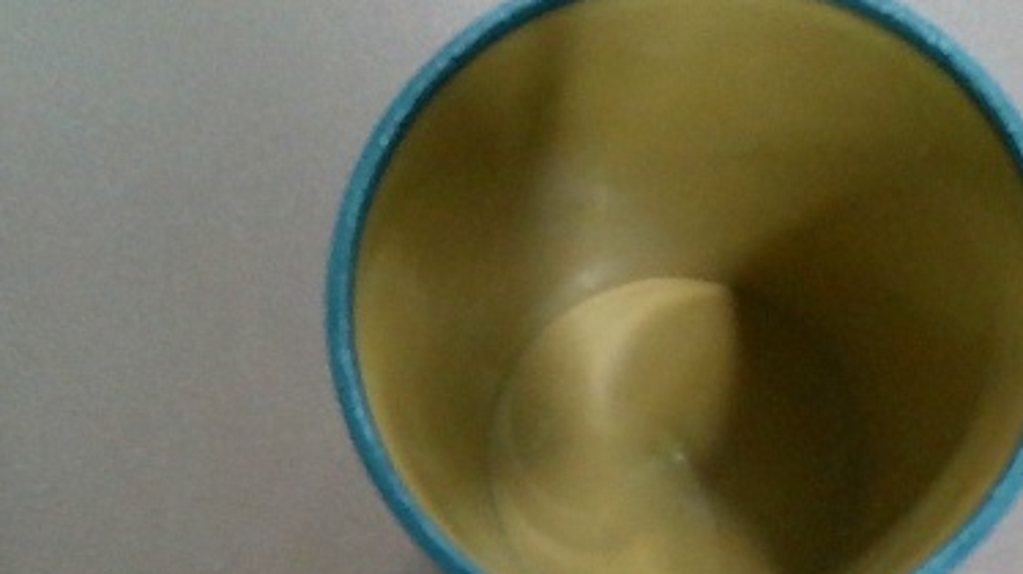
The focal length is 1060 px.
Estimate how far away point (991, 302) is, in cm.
13.1
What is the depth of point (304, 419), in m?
0.208
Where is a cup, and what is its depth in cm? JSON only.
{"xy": [698, 291], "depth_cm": 20.7}
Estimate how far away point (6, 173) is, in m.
0.221
